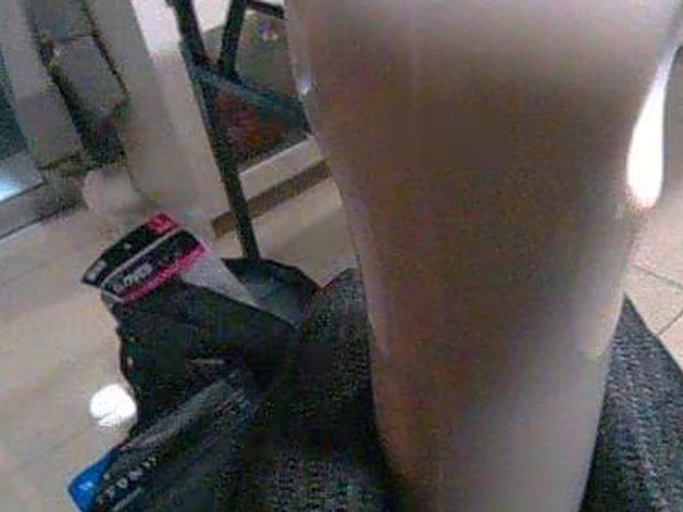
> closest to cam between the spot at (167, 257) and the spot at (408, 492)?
the spot at (408, 492)
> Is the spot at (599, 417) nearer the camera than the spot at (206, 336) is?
yes
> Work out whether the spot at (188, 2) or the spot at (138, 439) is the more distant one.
the spot at (188, 2)
